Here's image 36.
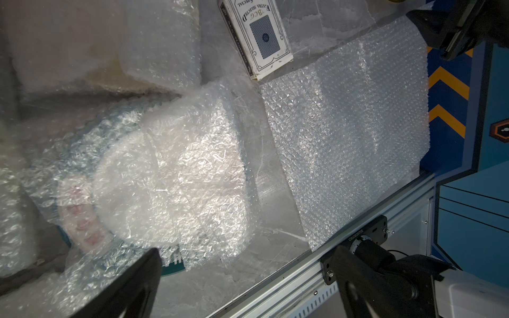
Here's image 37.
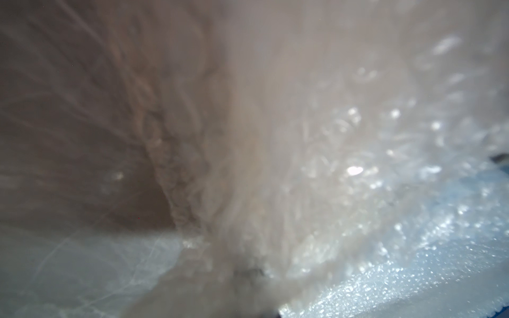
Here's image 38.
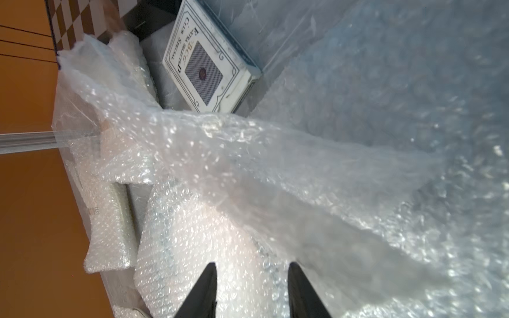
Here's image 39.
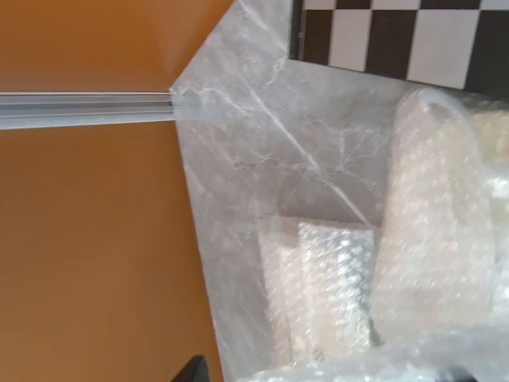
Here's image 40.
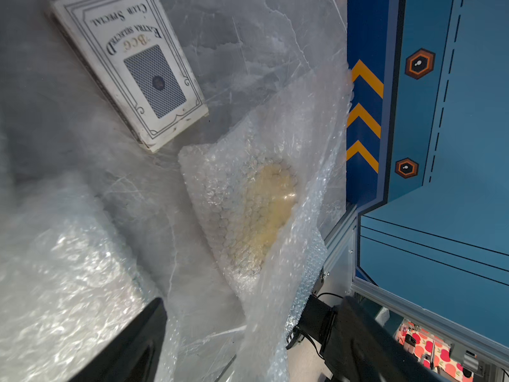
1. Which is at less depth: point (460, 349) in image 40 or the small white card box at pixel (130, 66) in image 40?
the small white card box at pixel (130, 66) in image 40
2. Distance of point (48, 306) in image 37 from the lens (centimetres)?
about 8.4cm
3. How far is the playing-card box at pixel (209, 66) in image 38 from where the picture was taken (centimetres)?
about 16.3cm
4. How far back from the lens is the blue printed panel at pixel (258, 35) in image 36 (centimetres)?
about 21.9cm
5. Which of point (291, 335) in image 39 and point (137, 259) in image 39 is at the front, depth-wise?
point (291, 335) in image 39
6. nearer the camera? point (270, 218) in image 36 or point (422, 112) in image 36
point (270, 218) in image 36
